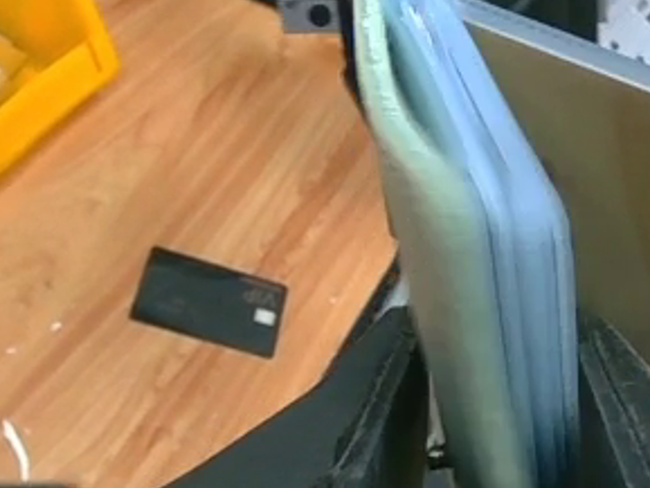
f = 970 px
The 3D distance between pixel (637, 394) and pixel (34, 196) comes to 54.1 centimeters.
Measured point to point, pixel (513, 459) and pixel (439, 208) are 3.1 centimeters apart.
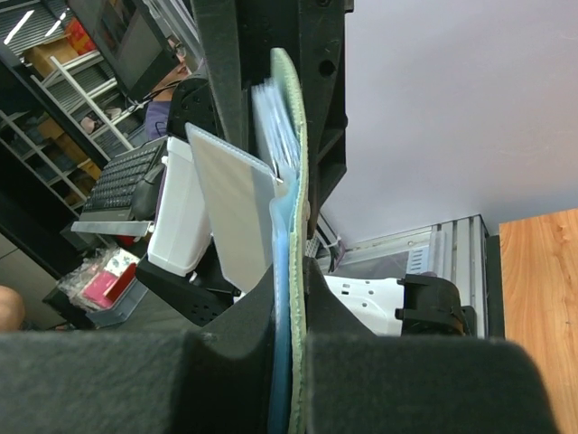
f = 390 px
The 3D distance between pixel (5, 60) and pixel (512, 231) comes to 456.2 centimeters.
Measured point to point, pixel (41, 315) and pixel (449, 247) are 438.0 centimeters apart.
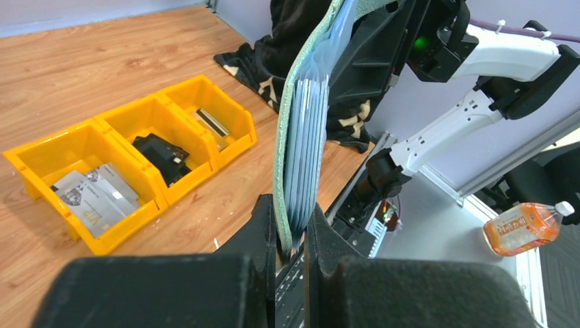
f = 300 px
The 3D distance between pixel (15, 233) and pixel (504, 199) comes to 270.8 centimeters.
Measured point to point, pixel (487, 229) and pixel (257, 197) are 65.3 centimeters apart.
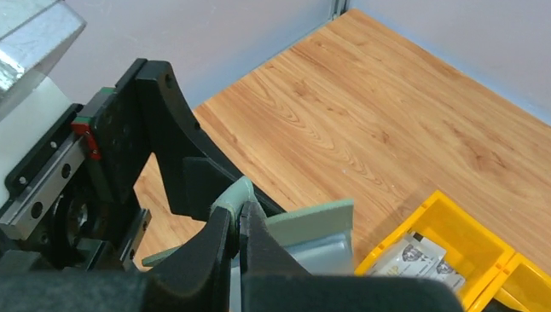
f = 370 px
The 3D distance between pixel (496, 149) and pixel (247, 139) comes to 43.5 centimeters.
Measured point to point, pixel (307, 240) and pixel (162, 43) are 52.4 centimeters apart.
